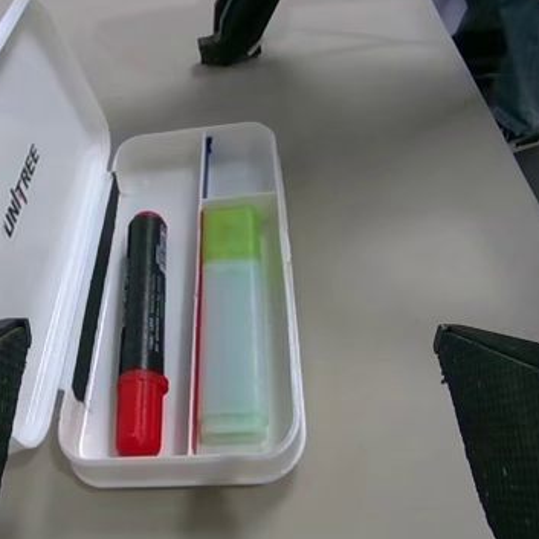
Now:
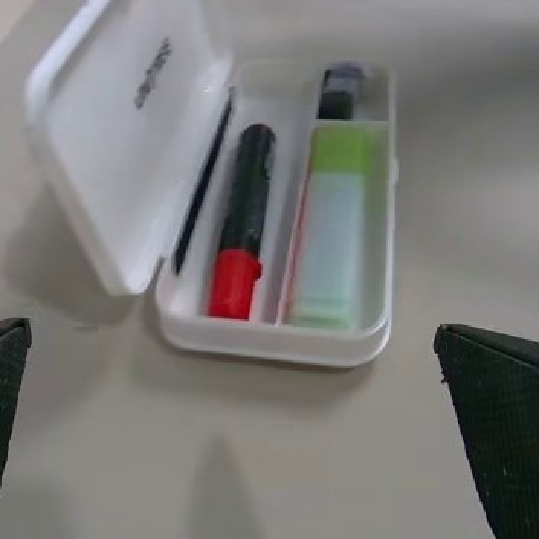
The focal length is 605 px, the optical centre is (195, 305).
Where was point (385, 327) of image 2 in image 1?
[300, 433]
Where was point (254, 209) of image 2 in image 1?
[151, 318]
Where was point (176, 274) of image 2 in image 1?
[81, 399]
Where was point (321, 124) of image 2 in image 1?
[208, 204]
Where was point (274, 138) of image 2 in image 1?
[163, 225]
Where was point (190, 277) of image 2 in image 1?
[96, 401]
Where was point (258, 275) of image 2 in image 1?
[165, 391]
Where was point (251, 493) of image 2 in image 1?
out of view
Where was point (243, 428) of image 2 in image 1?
out of view
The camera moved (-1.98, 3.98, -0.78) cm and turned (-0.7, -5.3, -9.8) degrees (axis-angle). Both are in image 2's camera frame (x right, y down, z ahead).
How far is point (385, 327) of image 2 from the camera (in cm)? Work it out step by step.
In image 1: (300, 433)
Lens distortion: small
Corrected for the turn = (300, 433) rotated by (0.7, 5.3, 9.8) degrees = (335, 449)
Disparity in y = 449 - 327 = 122 px
Pixels from centre = 449 - 305 = 144 px
Depth = (focal length * move down - pixels from centre * move ahead) / disparity = (605 * 3.98 - 144 * (-0.78)) / 122 = (2407.9 - (-112.32)) / 122 = 2520.22 / 122 = 20.7 cm
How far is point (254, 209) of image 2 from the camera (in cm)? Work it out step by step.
In image 1: (151, 318)
Lens distortion: small
Corrected for the turn = (151, 318) rotated by (0.7, 5.3, 9.8) degrees = (206, 308)
Disparity in y = 308 - 209 = 99 px
Pixels from centre = 308 - 305 = 3 px
Depth = (focal length * move down - pixels from centre * move ahead) / disparity = (605 * 3.98 - 3 * (-0.78)) / 99 = (2407.9 - (-2.34)) / 99 = 2410.24 / 99 = 24.3 cm
